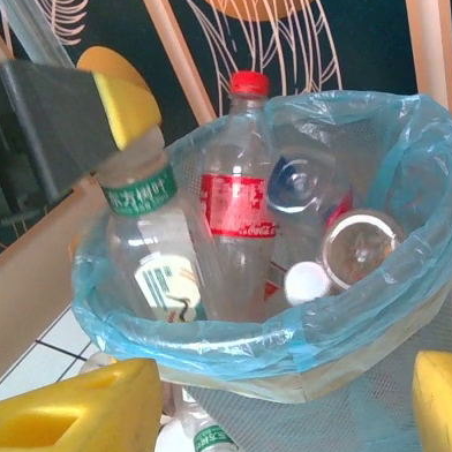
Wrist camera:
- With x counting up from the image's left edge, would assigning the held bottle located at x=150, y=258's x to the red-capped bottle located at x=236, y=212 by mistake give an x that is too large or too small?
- Too small.
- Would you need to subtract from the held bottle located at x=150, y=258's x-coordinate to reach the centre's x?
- No.
